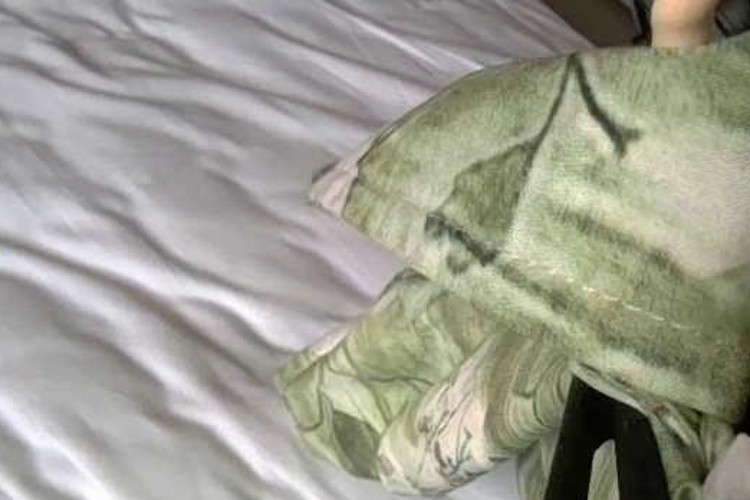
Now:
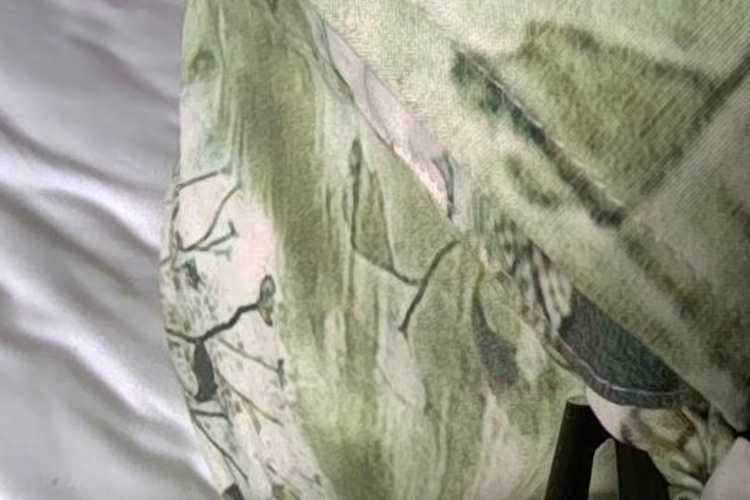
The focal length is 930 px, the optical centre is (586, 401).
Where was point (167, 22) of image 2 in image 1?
[281, 157]
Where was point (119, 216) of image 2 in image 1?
[245, 318]
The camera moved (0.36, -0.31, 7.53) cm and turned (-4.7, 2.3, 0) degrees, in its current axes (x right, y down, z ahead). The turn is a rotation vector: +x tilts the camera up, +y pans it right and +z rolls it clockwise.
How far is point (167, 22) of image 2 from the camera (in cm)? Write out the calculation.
Same point in image 1: (281, 157)
Lens distortion: small
Corrected for the turn = (281, 157) rotated by (4.7, -2.3, 0) degrees = (231, 69)
Disparity in x = 231 - 167 = 64 px
Pixels from centre = 231 - 586 = -355 px
Depth = (focal length * move right - pixels from centre * move ahead) / disparity = (930 * 0.36 - (-355) * 7.53) / 64 = (334.8 - (-2673.15)) / 64 = 3007.95 / 64 = 47.0 cm
